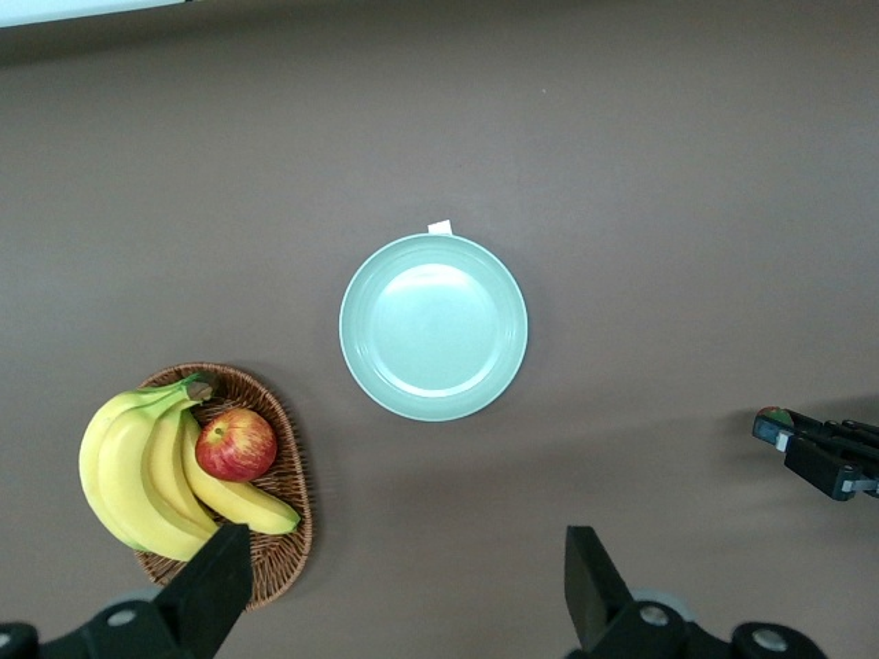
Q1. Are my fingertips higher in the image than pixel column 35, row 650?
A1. Yes

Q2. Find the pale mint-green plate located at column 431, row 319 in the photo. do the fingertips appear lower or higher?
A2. Lower

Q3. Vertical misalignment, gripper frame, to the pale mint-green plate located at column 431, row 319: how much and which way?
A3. 4.3 centimeters up

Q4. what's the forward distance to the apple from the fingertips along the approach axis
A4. Approx. 36.0 centimeters

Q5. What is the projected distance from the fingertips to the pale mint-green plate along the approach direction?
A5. Approx. 41.7 centimeters

